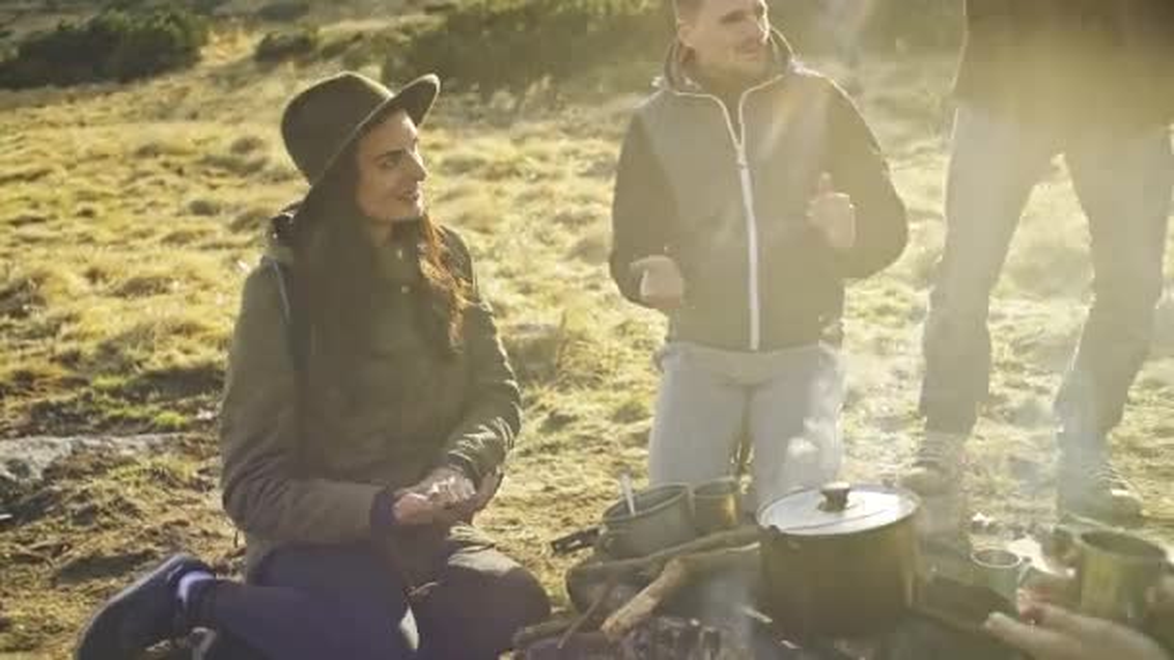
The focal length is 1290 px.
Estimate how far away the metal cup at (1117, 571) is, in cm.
245.3
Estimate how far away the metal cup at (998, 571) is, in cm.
276.0
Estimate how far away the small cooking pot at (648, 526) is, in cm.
306.4
